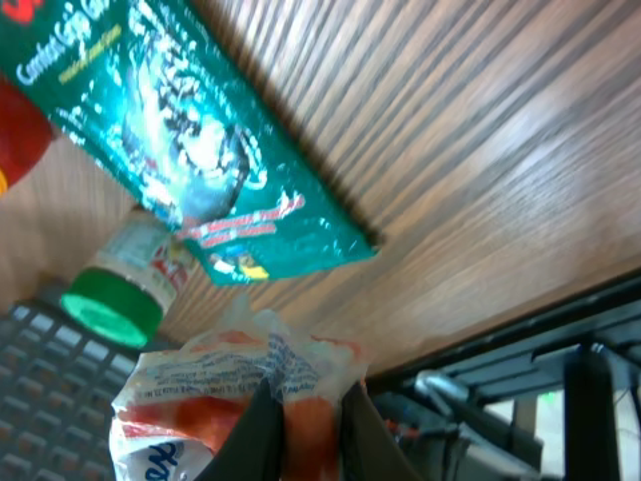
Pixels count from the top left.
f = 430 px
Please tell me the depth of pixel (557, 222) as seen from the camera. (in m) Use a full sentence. The distance between the lens and pixel (557, 222) is 0.211 m.
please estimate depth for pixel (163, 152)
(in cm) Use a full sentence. The depth of pixel (163, 152) is 24.0 cm.
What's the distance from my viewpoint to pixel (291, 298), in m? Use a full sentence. The distance from the camera to pixel (291, 298) is 0.361 m.
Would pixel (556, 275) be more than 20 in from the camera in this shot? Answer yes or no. No
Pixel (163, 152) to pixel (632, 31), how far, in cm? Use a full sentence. The actual distance between pixel (163, 152) and pixel (632, 31) is close to 21.4 cm.
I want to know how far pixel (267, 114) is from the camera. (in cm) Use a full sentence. Seen from the camera, pixel (267, 114) lies at a depth of 20.9 cm.
